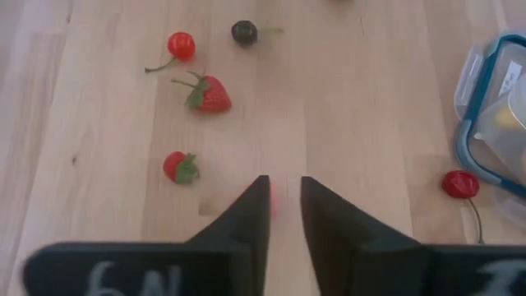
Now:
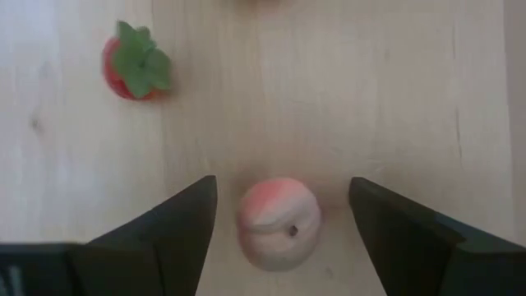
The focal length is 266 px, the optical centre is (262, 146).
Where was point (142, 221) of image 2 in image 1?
on the gripper
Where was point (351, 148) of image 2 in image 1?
[238, 186]
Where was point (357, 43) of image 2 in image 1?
[246, 140]
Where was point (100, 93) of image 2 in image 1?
[115, 146]
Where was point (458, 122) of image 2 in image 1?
[286, 178]
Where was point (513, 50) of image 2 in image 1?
[308, 151]
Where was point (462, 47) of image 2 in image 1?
[289, 147]
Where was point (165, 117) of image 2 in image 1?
[149, 162]
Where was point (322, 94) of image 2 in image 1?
[228, 160]
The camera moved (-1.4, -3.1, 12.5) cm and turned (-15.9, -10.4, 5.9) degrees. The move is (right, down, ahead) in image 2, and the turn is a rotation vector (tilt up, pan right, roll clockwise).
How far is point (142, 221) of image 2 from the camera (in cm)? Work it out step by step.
Match in image 1: it moves with the camera, so can't triangulate
Estimated depth ≈ 6.5 cm
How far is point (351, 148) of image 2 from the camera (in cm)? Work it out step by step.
Match in image 1: (238, 186)
Lens distortion: small
With the camera's turn undone = (238, 186) rotated by (15.9, 10.4, -5.9) degrees = (287, 111)
Disparity in x = 287 − 351 = -64 px
Pixels from centre = 287 − 262 = 25 px
Depth = (focal length × move right − pixels from centre × move ahead) ÷ disparity = (266 × (-1.4) − 25 × 12.5) ÷ (-64) = (-372.4 − 312.5) ÷ (-64) = -684.9 ÷ (-64) = 10.7 cm
